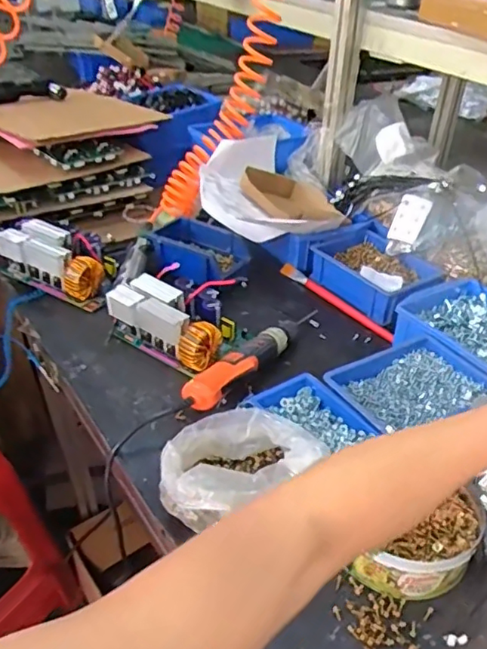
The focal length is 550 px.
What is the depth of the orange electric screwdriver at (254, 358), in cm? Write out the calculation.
Opposite edges: (191, 408), (315, 311)
Actual span parallel to the image plane ≈ 22.7 cm
Span in pixels = √((315 − 191)² + (408 − 311)²) = 157 px
Distance = focal length × actual span ÷ span in pixels = 550 × 22.7 ÷ 157 = 79.5 cm
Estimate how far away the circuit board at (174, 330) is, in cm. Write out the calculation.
Opposite edges: (111, 332), (237, 281)
Actual span parallel to the image plane ≈ 20.3 cm
Span in pixels = √((237 − 111)² + (332 − 281)²) = 136 px
Distance = focal length × actual span ÷ span in pixels = 550 × 20.3 ÷ 136 = 82.1 cm
